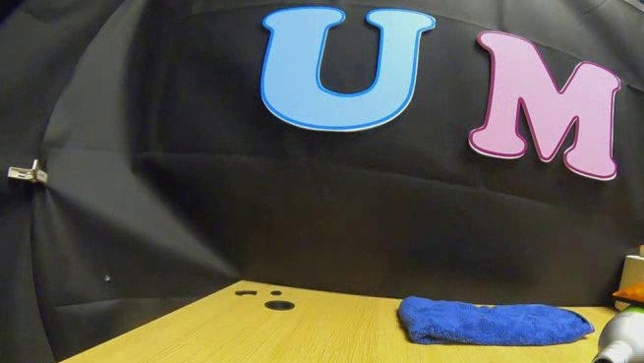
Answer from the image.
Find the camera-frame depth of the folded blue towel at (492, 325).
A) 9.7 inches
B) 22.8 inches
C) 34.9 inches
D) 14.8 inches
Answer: D
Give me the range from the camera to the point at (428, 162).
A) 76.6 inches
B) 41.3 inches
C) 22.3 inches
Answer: C
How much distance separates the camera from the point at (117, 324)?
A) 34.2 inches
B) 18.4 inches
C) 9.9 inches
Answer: B
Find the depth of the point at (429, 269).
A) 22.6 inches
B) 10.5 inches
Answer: A
